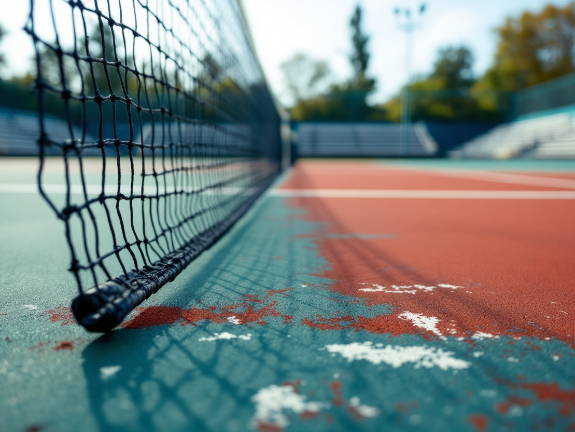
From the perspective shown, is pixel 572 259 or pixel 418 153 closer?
pixel 572 259

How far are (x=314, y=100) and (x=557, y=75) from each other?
16602mm

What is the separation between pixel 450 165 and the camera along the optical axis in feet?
45.3

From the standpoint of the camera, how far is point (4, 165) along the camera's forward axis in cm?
1014

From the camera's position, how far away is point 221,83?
2.96 metres

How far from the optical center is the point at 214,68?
107 inches

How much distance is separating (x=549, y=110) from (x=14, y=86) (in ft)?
70.3

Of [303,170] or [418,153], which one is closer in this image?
[303,170]

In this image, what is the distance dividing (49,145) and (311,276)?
2.60 ft

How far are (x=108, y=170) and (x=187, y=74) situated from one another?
251 inches

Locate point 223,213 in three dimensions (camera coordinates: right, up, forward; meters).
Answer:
(-0.35, 0.01, 2.56)

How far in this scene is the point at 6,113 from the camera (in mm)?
18873

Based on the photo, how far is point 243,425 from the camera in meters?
0.62

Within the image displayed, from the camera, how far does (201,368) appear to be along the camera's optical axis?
78cm

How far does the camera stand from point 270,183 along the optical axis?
5248mm

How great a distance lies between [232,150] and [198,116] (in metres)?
1.28

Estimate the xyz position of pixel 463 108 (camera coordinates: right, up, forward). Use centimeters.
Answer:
(812, 495, 2137)

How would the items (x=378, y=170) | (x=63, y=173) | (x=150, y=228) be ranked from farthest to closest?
(x=378, y=170) > (x=63, y=173) > (x=150, y=228)

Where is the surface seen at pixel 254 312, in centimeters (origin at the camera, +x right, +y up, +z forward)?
(-7, -22, 105)

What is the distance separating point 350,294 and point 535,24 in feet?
113

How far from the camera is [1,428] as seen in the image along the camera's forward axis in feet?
2.05

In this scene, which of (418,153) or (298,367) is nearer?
(298,367)

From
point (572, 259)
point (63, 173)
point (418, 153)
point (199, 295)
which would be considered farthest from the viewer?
point (418, 153)
